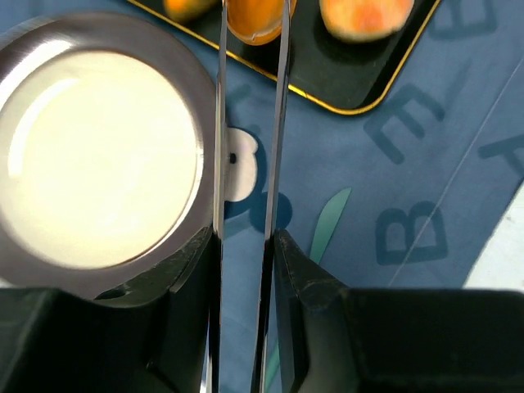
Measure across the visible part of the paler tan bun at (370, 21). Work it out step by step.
Actual span: about 5.9 cm
Edges: (323, 21), (405, 21)
Apparent span = 405 - 323 = 82 px
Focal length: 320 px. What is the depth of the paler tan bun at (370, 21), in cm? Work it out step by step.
Distance = focal length * actual span / apparent span = 320 * 5.9 / 82 = 23.0 cm
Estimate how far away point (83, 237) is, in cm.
25.3
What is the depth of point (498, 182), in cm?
24.6
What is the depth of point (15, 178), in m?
0.257
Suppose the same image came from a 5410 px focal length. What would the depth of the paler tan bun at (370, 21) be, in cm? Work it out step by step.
Distance = focal length * actual span / apparent span = 5410 * 5.9 / 82 = 389.3 cm
